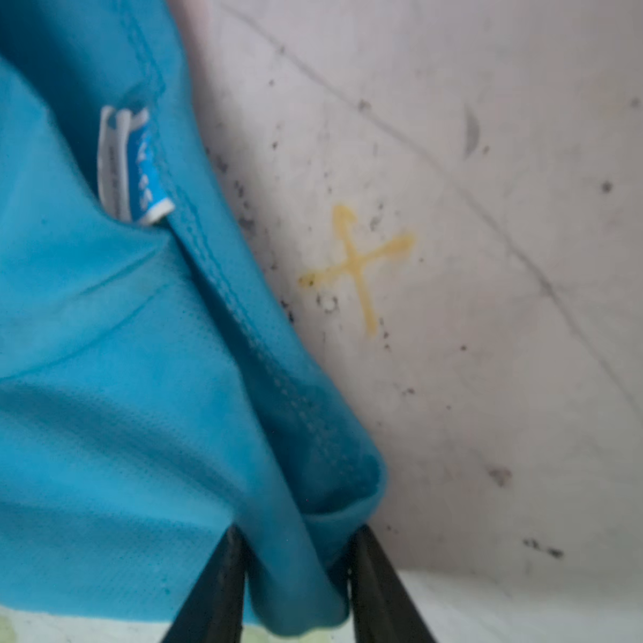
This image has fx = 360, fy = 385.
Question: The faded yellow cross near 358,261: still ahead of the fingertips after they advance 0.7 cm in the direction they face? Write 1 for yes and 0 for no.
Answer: 1

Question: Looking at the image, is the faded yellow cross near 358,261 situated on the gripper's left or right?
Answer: right

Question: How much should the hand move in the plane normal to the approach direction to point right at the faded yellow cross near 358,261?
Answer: 1.5 cm to the right; 6.6 cm up

